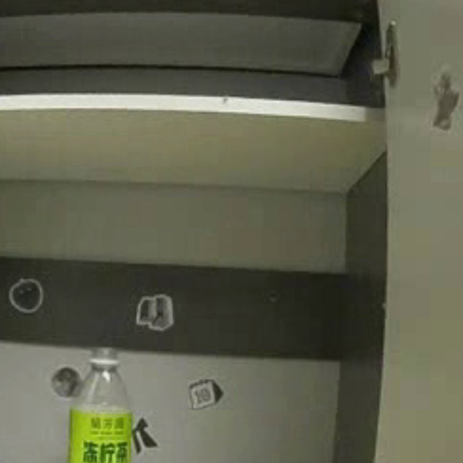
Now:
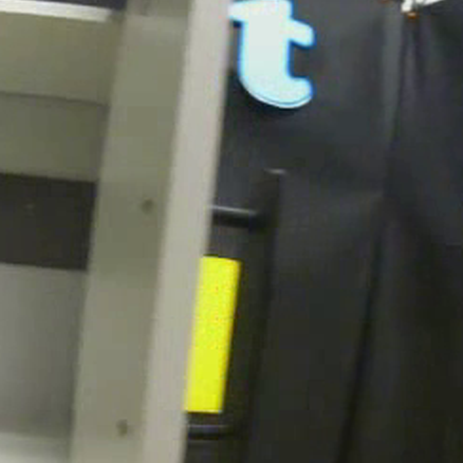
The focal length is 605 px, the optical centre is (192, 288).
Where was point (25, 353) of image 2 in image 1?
[283, 444]
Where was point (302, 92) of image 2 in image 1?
out of view
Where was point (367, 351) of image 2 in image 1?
out of view
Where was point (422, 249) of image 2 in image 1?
out of view
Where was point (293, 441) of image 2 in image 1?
out of view
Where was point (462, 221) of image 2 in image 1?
out of view
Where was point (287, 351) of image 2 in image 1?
out of view
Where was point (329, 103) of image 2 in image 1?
out of view
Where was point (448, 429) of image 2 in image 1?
out of view
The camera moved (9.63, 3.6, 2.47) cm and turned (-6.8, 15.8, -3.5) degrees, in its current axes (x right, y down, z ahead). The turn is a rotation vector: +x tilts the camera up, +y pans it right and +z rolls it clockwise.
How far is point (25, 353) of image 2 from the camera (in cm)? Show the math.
Same point in image 1: (283, 444)
Lens distortion: too large to triangulate
Depth by eye ≈ 67.7 cm
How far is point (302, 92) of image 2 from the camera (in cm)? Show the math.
Same point in image 1: out of view, so can't triangulate
Depth by eye ≈ 108.2 cm
